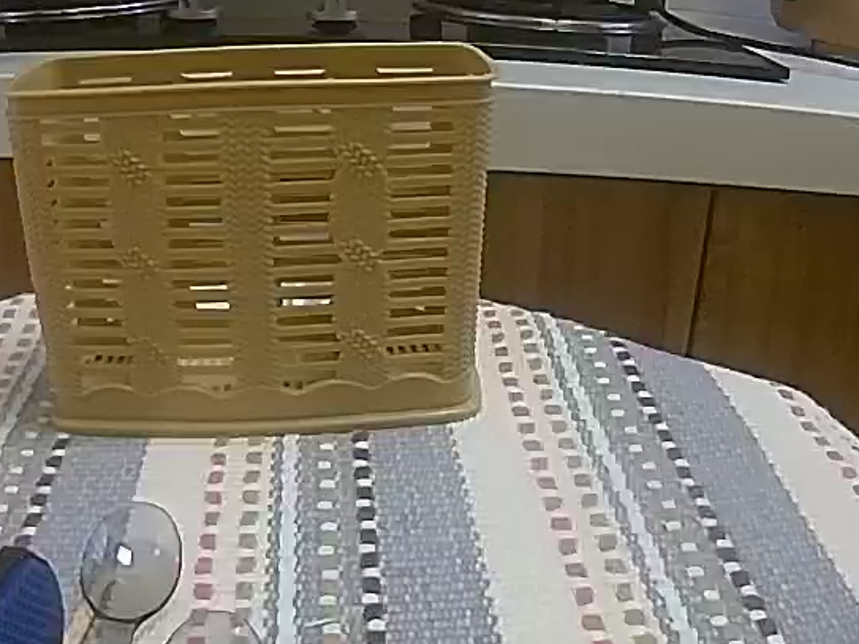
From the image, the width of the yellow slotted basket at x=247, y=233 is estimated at 18 centimeters.
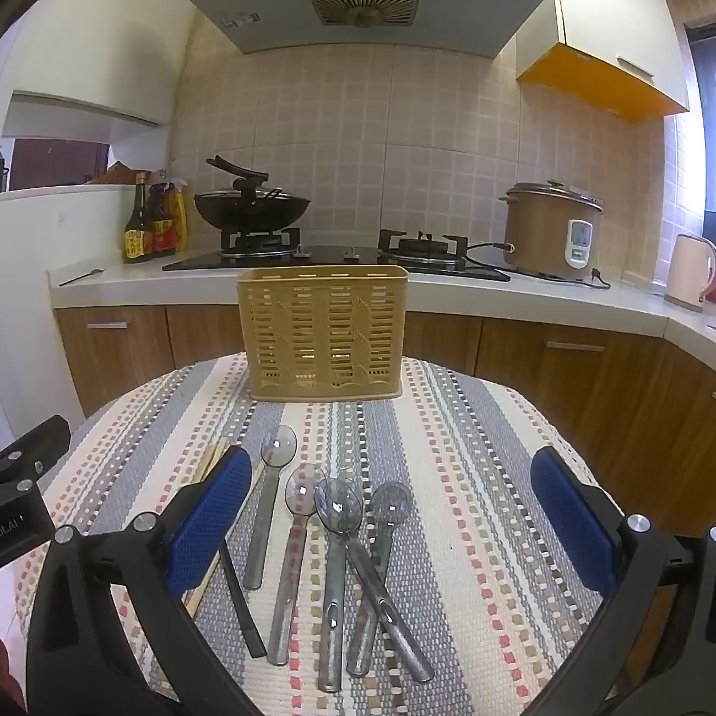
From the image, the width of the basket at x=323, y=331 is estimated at 18 centimeters.
